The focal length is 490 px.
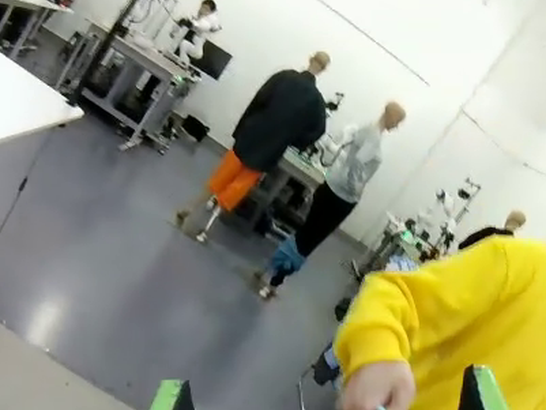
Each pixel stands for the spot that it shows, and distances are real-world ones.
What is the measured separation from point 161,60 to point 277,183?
1.685 meters

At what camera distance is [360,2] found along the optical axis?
5.830 metres

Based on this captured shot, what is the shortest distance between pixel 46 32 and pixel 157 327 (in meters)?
5.471

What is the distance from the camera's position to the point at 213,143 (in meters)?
6.794

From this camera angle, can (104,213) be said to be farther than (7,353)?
Yes

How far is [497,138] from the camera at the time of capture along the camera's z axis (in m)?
6.072

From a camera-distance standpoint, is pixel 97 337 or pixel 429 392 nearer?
pixel 429 392

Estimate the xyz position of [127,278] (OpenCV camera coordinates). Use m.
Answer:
(-0.836, 0.413, 2.722)

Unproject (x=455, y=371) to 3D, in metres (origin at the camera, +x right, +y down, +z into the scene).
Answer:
(0.282, 0.255, 0.698)

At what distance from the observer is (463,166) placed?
6.027 meters

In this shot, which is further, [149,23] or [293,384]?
[149,23]

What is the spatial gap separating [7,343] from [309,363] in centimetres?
198.1

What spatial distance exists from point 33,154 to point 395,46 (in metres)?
4.560

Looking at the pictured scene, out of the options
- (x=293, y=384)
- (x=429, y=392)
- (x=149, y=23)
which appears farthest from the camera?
(x=149, y=23)

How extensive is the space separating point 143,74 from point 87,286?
3.480 metres

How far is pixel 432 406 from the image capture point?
699 millimetres

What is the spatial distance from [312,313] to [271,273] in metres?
0.580

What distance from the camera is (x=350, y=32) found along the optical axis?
594.8 centimetres

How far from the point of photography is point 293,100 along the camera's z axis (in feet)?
11.091

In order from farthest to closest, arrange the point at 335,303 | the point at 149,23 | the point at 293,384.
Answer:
the point at 149,23, the point at 335,303, the point at 293,384

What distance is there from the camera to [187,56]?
16.059 ft

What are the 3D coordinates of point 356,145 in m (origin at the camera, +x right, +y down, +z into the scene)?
(0.576, -0.420, 3.391)

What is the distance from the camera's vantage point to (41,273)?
2.254 m
